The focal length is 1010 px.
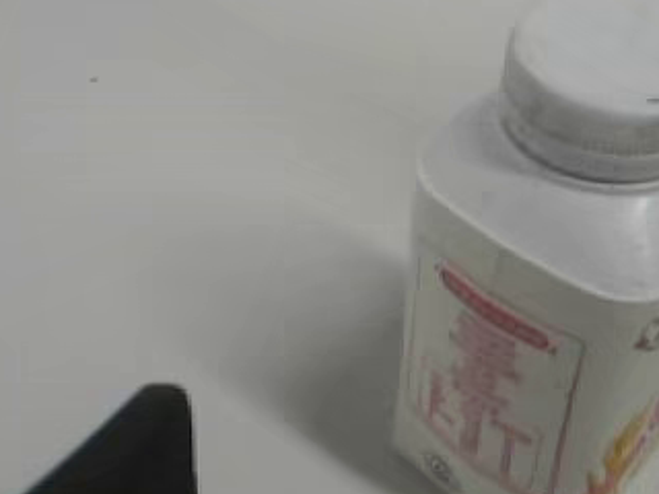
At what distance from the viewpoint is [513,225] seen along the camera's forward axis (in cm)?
16.1

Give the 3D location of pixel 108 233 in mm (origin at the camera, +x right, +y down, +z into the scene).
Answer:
(-62, -4, 293)

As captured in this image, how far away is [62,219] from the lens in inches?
11.64

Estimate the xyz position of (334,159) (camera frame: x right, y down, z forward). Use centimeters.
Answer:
(0.2, -2.7, 31.3)

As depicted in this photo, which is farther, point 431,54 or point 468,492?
point 431,54

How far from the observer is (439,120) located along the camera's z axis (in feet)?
1.067

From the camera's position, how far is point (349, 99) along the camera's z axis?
13.00 inches

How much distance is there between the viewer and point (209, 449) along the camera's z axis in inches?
9.81

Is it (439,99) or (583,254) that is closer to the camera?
(583,254)

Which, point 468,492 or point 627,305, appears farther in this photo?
point 468,492

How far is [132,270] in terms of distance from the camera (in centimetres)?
28.4

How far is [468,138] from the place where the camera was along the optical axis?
0.553 feet

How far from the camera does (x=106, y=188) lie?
0.303 m

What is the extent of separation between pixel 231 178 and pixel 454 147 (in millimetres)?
147

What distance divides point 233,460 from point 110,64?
15.2 centimetres

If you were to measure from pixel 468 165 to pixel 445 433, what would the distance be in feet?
0.234

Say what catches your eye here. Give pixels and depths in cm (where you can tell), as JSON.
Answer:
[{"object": "cap", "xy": [614, 83], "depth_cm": 15.3}, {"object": "bottle", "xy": [581, 357]}]

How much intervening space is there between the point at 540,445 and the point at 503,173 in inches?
2.37
